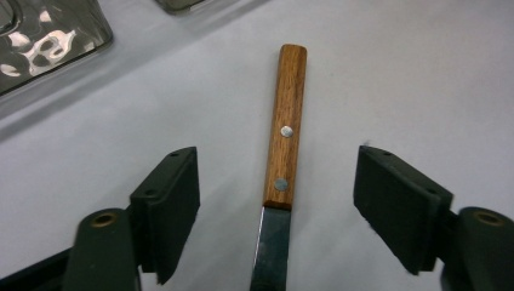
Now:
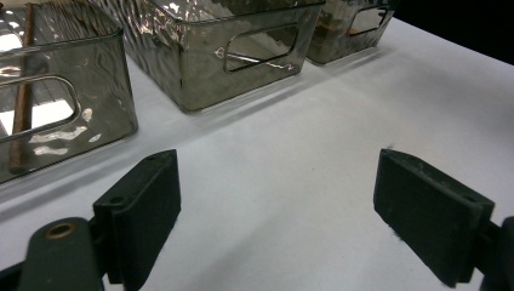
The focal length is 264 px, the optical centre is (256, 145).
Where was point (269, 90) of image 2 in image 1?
out of view
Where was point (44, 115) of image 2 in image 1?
out of view
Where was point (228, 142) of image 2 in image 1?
[226, 47]
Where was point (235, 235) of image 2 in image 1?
[239, 158]
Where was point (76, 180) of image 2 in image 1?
[50, 104]
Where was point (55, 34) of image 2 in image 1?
out of view
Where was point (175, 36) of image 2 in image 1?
out of view
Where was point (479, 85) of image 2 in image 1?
out of view
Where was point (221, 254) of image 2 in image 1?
[223, 178]
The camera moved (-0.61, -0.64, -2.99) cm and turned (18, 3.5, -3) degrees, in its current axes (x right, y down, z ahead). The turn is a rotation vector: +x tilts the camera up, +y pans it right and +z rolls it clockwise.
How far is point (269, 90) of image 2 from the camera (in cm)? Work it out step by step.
Same point in image 1: out of view, so can't triangulate
Depth ~ 26.6 cm
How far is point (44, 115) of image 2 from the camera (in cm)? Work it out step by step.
Same point in image 1: out of view, so can't triangulate
Depth ~ 18.9 cm
